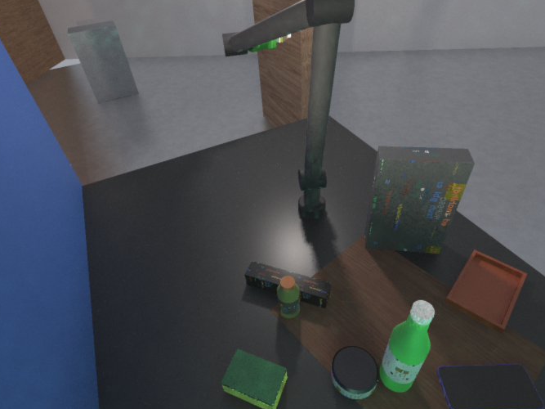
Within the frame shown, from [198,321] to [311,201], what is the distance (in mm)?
421

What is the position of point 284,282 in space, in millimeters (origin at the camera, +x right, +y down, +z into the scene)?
(25, 159, 695)

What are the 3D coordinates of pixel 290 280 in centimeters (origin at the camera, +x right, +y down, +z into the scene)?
(3.7, 15.6, 69.7)

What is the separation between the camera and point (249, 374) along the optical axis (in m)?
0.63

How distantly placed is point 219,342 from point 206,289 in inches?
5.40

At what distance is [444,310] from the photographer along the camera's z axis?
73.4 cm

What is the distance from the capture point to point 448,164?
671mm

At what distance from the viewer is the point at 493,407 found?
588mm

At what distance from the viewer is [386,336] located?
2.298ft

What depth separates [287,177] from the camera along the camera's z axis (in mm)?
1115

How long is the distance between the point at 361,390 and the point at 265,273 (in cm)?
30.4

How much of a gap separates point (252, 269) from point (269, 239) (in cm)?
13.9

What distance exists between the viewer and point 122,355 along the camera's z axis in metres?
0.71

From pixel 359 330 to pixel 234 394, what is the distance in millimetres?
279

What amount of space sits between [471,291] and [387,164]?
35.1 centimetres

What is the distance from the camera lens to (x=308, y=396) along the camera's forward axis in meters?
0.63

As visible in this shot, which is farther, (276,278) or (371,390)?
(276,278)

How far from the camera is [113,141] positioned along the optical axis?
8.684ft

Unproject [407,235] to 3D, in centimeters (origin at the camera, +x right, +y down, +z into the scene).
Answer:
(32.5, 7.6, 82.1)
